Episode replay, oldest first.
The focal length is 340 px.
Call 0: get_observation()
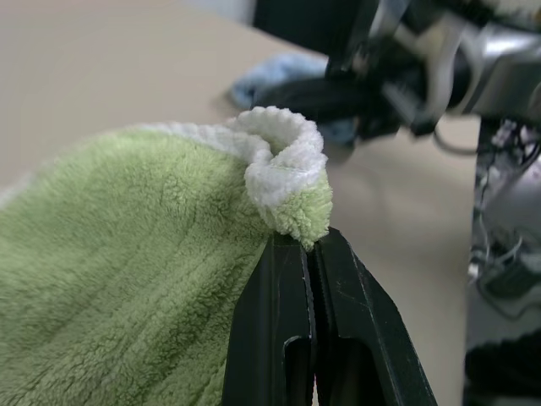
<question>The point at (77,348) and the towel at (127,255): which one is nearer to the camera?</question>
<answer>The point at (77,348)</answer>
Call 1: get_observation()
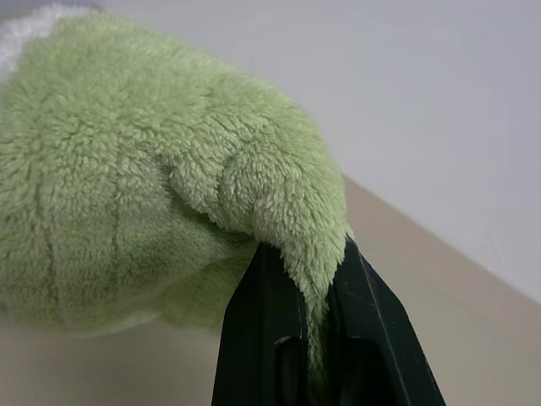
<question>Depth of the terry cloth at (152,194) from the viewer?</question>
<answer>Approx. 3.1 inches</answer>
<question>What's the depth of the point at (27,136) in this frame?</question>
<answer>Approx. 2.8 inches</answer>
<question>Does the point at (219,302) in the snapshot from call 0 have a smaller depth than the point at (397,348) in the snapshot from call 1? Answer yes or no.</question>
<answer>No</answer>
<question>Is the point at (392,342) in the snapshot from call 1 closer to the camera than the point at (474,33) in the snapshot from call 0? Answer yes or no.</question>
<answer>Yes</answer>
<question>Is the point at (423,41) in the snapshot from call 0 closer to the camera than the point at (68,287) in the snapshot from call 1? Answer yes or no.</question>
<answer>No</answer>
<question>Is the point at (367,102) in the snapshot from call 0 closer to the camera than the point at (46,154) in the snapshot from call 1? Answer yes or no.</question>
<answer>No</answer>
